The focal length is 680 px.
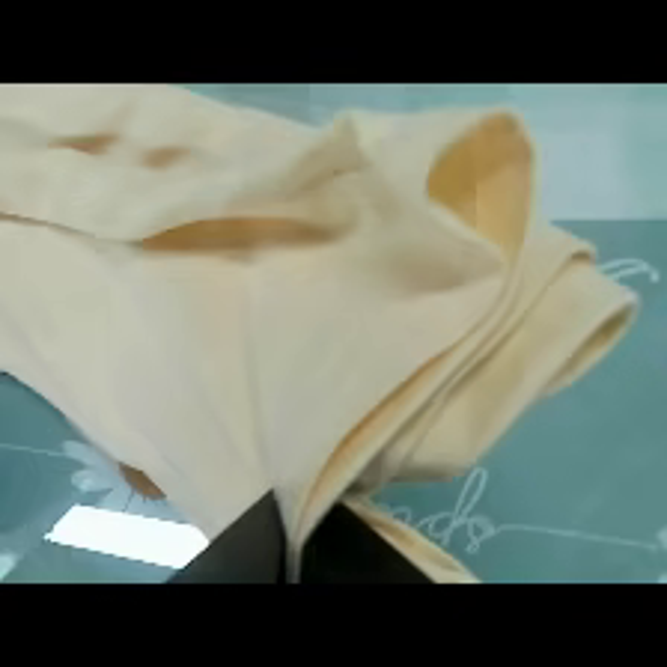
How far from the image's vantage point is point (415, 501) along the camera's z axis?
325 mm

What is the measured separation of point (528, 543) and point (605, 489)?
4.3 centimetres

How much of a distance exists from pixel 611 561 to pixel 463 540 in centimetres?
6.3

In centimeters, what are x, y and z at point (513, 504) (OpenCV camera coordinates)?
(10.1, 6.0, 30.6)

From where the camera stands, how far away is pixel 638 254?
0.25 m

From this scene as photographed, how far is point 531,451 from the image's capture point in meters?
0.29

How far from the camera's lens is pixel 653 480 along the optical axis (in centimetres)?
27.8

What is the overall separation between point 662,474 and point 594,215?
108mm

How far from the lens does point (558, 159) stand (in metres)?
0.25

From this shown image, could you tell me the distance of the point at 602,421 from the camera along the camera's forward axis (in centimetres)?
27.8

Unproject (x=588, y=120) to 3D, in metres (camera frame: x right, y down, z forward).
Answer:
(0.107, -0.090, 0.245)

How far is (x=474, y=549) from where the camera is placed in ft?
1.05

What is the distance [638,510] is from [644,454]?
26 millimetres

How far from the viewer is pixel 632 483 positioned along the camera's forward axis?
0.926 ft

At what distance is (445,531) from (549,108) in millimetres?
189

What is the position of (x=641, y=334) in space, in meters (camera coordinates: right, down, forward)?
(0.134, -0.014, 0.261)

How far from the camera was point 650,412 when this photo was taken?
269 millimetres
